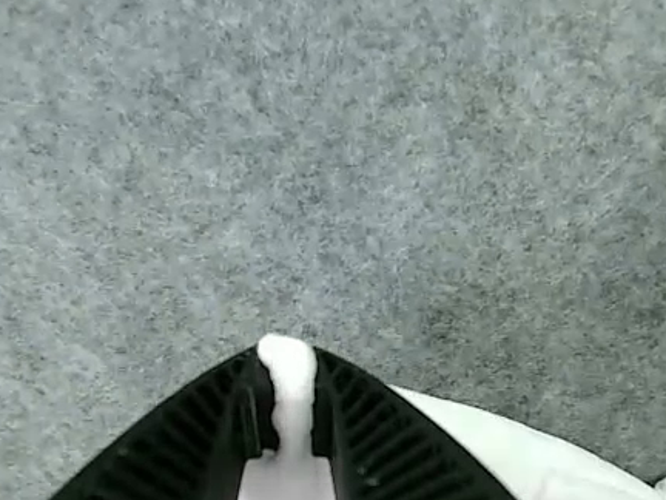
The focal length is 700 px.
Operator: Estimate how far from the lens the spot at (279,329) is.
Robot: around 7.2 inches
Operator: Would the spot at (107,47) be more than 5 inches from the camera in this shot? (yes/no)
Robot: yes
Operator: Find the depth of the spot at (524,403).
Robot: around 7.5 inches
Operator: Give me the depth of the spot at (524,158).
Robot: around 6.8 inches
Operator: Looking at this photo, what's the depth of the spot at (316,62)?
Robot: around 6.5 inches
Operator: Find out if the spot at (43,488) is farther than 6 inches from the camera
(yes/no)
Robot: yes
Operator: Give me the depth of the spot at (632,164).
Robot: around 6.8 inches
